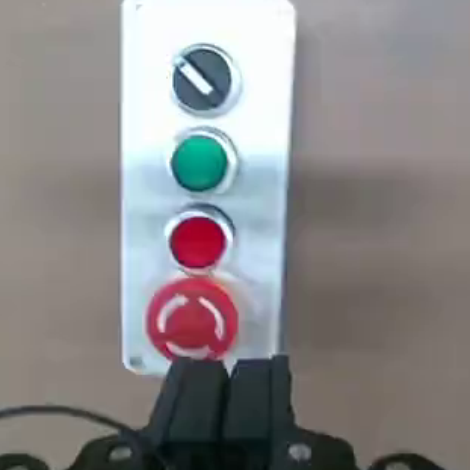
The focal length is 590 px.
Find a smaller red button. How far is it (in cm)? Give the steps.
Location: (197, 236)
Opposite edges: (168, 241), (228, 241)
Size in pixels = 228 - 168 = 60 px
Actual size ≈ 2.5 cm
Depth = focal length · actual size / size in pixels = 590 · 2.5 / 60 = 24.6 cm
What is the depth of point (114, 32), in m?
0.304
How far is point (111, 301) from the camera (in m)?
0.335
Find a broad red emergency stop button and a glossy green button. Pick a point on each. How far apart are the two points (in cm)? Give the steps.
Broad red emergency stop button: pixel (194, 316), depth ≈ 24.2 cm
Glossy green button: pixel (200, 160), depth ≈ 23.7 cm
Offset across the image ≈ 6.4 cm
Depth offset = 24.2 - 23.7 = 0.5 cm
Total distance = √(offset across the image² + depth offset²) = √(6.4² + 0.5²) = 6.4 cm
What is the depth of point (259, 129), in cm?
24.4
